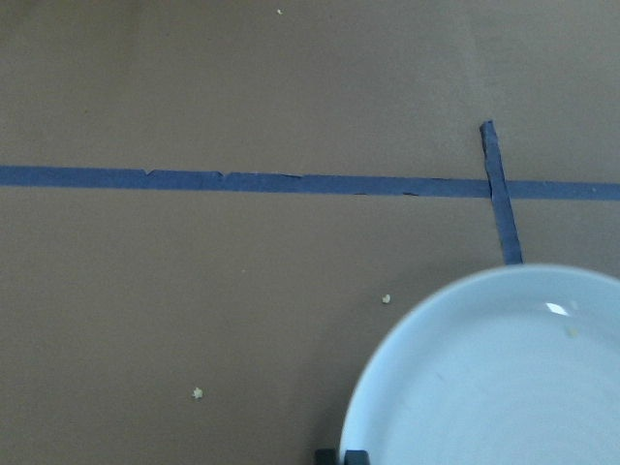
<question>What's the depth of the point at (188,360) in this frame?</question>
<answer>0.18 m or so.</answer>
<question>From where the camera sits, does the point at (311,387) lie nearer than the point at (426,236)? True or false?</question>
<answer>true</answer>
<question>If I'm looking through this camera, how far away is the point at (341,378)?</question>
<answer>Looks like 0.18 m.</answer>
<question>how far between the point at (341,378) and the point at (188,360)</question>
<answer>approx 0.06 m</answer>
